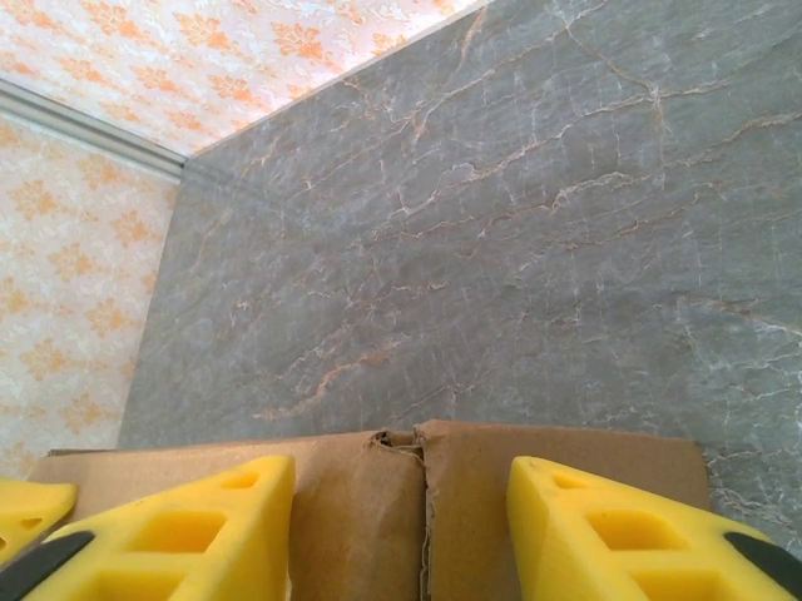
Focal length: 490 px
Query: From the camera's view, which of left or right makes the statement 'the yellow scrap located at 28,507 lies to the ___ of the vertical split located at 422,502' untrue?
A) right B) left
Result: A)
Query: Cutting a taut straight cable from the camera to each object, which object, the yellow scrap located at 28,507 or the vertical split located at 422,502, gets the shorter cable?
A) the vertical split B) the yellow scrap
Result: A)
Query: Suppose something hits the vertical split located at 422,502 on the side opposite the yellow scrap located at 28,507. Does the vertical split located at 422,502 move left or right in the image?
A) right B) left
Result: B)
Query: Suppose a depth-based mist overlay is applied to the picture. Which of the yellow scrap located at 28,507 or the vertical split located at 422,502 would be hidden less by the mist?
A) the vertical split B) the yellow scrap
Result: A)
